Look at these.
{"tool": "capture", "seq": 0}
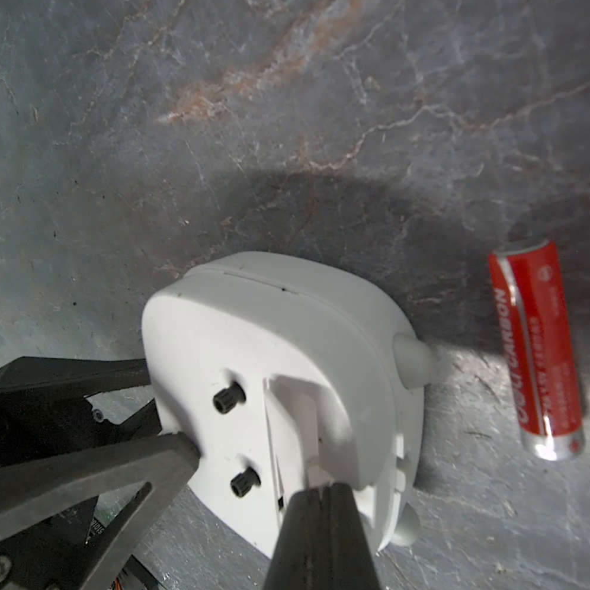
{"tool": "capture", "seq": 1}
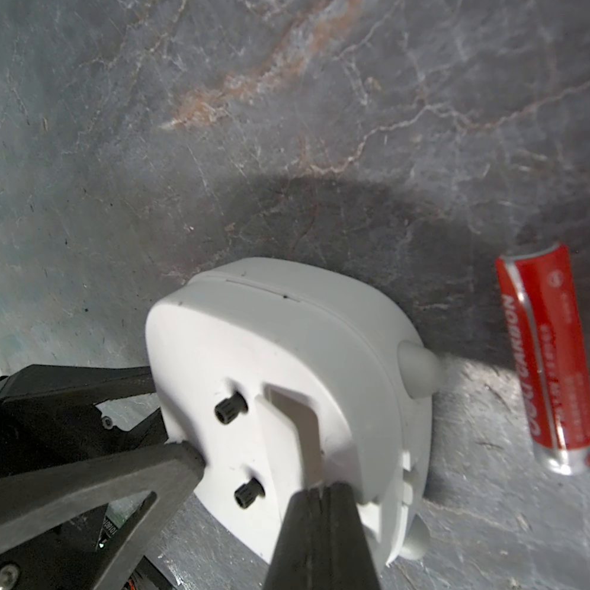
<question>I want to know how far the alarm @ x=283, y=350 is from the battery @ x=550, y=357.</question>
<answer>A string stretched from the alarm @ x=283, y=350 to the battery @ x=550, y=357 would measure 6cm.</answer>
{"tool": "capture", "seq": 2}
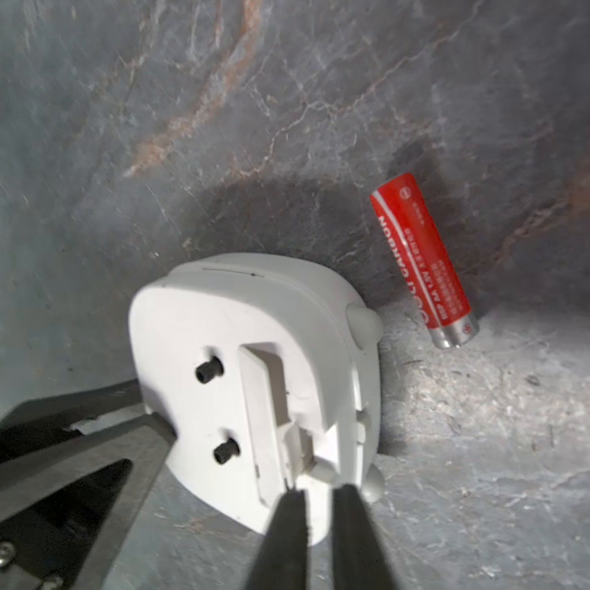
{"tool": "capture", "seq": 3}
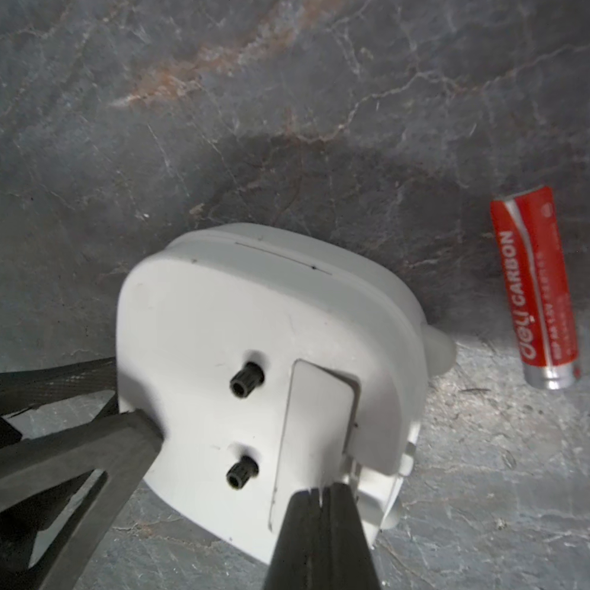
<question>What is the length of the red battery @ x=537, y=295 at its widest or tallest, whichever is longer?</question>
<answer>The estimated length of the red battery @ x=537, y=295 is 5cm.</answer>
